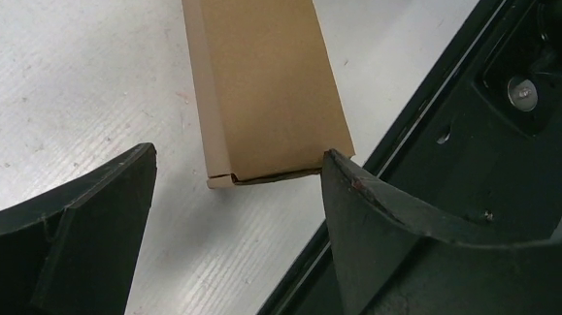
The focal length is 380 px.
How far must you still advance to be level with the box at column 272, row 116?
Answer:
1.5cm
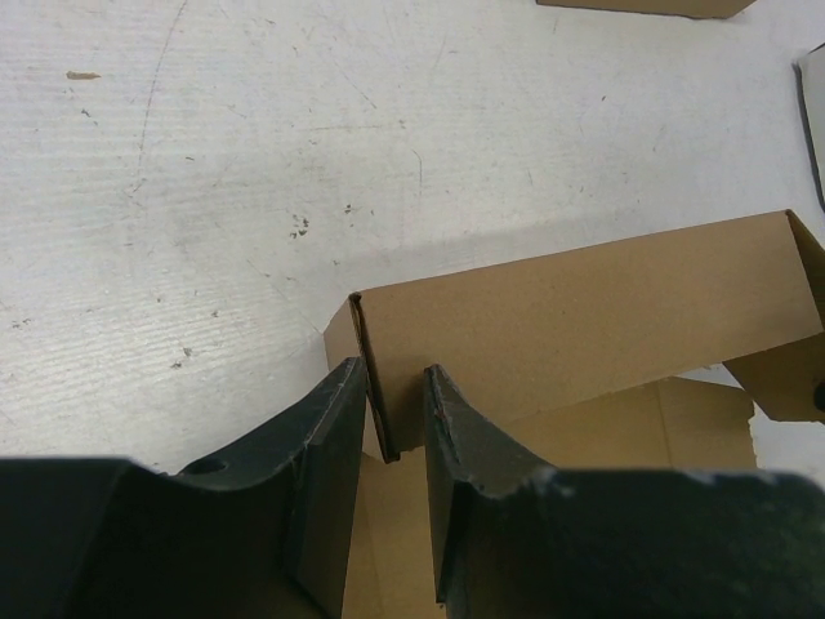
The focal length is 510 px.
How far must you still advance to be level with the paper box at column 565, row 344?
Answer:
1.9cm
